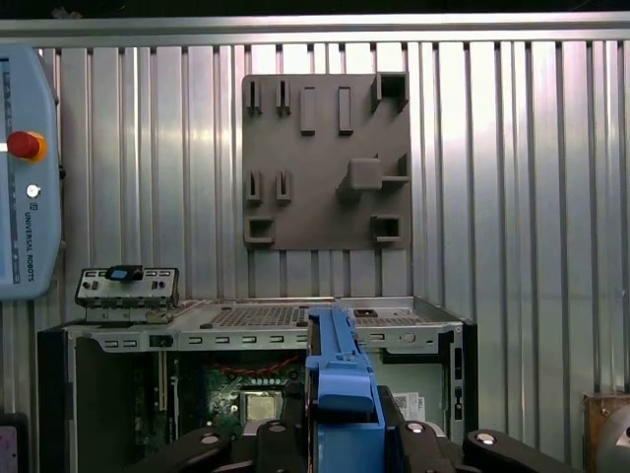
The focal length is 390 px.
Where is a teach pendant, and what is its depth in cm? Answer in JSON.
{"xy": [26, 177], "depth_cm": 44.0}
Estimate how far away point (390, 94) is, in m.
0.479
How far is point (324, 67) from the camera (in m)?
0.489
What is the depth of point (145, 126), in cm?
48.5
